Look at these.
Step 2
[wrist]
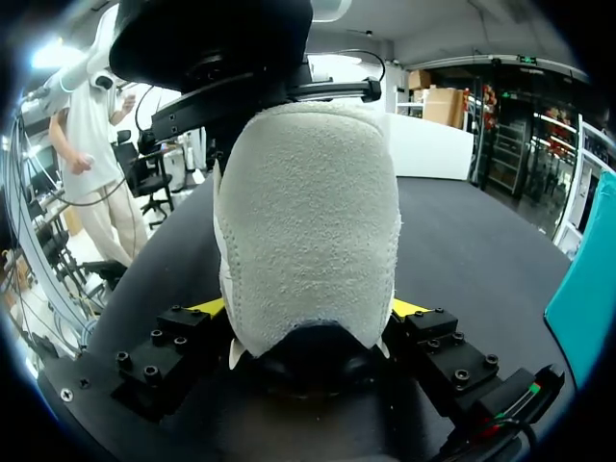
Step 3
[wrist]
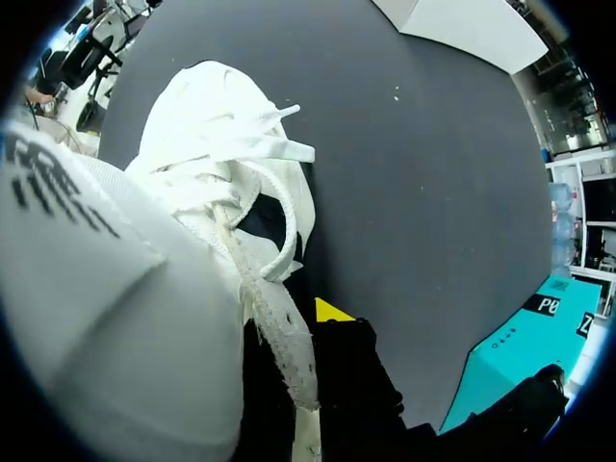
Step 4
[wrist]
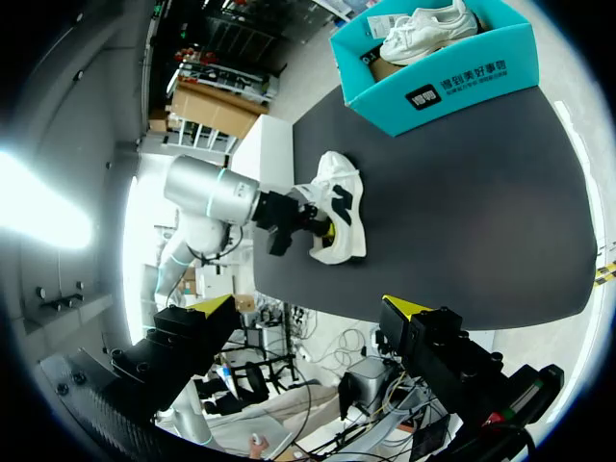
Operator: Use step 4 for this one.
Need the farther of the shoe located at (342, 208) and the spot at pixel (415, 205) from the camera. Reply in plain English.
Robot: That would be the shoe located at (342, 208).
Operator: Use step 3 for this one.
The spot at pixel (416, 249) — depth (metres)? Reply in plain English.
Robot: I'd estimate 0.151 metres.
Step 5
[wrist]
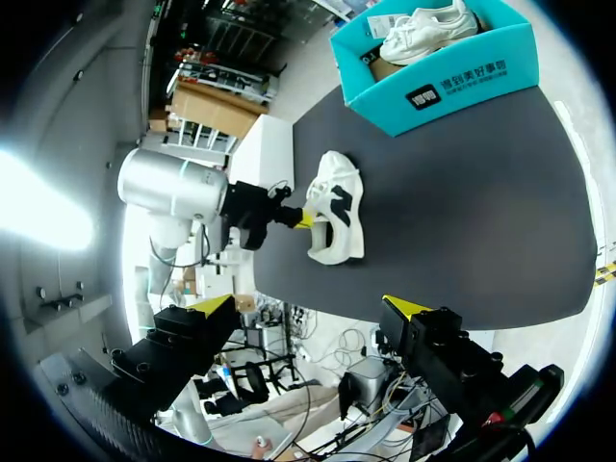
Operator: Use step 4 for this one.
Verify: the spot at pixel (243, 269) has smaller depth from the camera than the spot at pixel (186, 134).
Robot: Yep.
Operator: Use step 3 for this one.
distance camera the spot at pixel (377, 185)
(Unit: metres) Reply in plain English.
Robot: Roughly 0.149 metres from the viewpoint.
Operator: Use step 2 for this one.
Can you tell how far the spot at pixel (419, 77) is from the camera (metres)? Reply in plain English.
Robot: Roughly 3.099 metres.
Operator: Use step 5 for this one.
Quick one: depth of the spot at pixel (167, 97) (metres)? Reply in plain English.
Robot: I'd estimate 3.216 metres.
